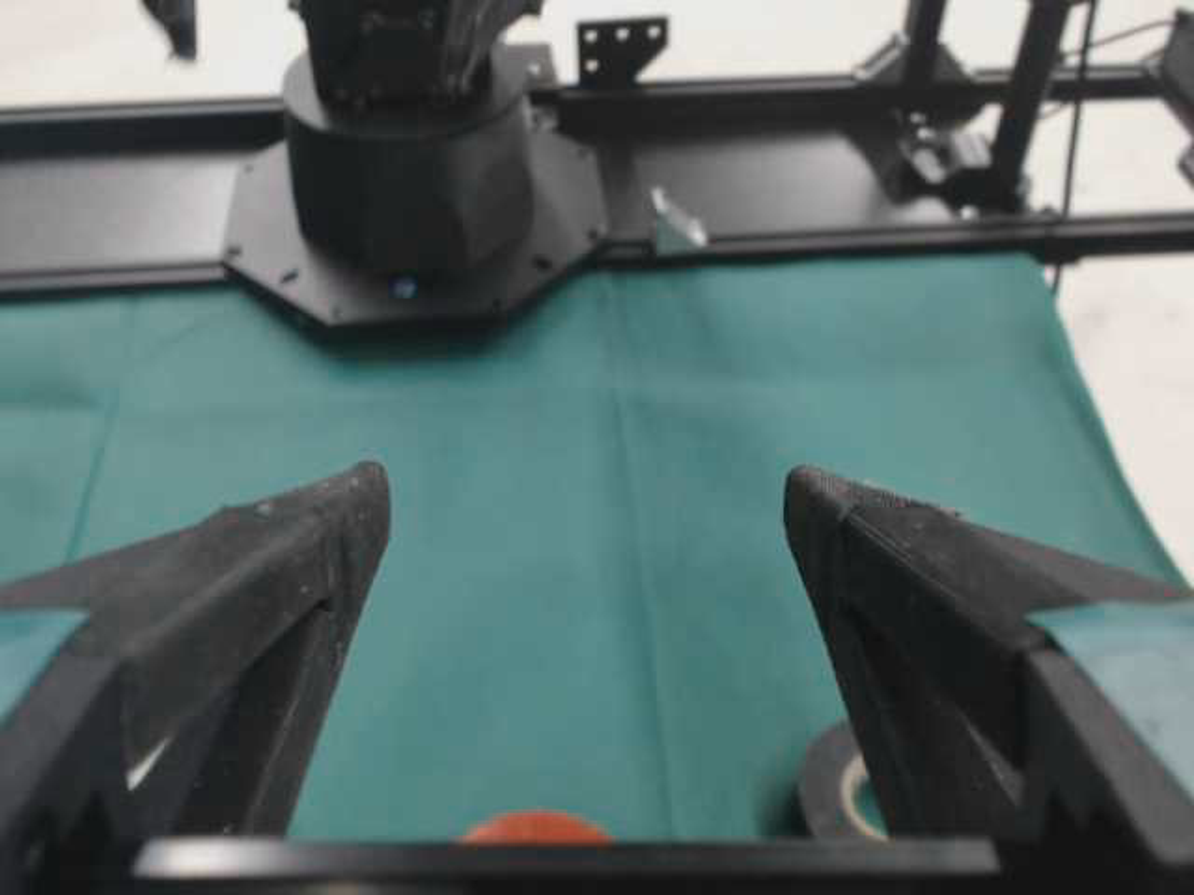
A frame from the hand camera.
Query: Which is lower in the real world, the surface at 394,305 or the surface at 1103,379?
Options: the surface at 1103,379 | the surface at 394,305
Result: the surface at 1103,379
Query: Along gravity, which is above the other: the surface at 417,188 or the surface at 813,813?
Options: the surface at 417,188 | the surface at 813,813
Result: the surface at 417,188
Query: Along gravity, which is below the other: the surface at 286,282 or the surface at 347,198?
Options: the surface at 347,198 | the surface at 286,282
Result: the surface at 286,282
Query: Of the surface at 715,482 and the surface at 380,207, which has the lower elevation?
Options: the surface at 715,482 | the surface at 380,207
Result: the surface at 715,482
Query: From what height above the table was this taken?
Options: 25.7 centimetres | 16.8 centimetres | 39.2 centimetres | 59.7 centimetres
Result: 39.2 centimetres
